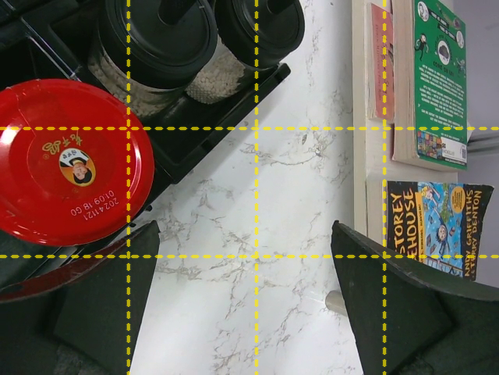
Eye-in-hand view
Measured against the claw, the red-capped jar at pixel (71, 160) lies left.
